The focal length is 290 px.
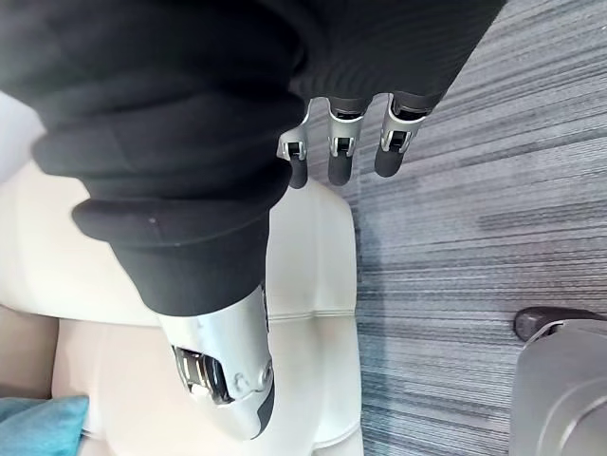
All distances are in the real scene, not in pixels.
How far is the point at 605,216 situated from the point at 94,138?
651 mm

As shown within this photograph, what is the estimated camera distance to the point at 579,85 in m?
0.478

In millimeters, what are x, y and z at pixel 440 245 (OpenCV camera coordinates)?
(285, 13, 565)

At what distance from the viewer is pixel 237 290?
6.9 centimetres

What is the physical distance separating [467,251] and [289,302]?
354 millimetres

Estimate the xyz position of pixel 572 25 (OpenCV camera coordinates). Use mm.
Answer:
(494, -382, 491)

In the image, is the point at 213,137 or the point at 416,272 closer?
the point at 213,137

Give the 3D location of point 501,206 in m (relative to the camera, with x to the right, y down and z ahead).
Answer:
(0.371, -0.058, 0.518)

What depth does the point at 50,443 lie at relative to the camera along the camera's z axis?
559mm

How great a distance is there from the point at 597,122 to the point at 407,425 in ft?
2.076

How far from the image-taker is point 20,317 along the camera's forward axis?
0.745 metres

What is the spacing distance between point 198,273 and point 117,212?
0.064 ft

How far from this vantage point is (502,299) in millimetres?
504

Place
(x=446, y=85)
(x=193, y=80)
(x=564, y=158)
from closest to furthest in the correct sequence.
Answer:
(x=193, y=80)
(x=446, y=85)
(x=564, y=158)

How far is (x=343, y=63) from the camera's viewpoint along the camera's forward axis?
6.4 cm

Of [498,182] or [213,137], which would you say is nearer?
[213,137]

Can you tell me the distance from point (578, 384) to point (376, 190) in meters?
0.507

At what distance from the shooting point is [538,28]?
0.519 m

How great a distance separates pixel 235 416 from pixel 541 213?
602mm

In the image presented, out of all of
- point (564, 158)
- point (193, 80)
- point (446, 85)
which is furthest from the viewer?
point (564, 158)

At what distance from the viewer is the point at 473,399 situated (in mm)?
510

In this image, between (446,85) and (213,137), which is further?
(446,85)

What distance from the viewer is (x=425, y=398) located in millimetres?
553
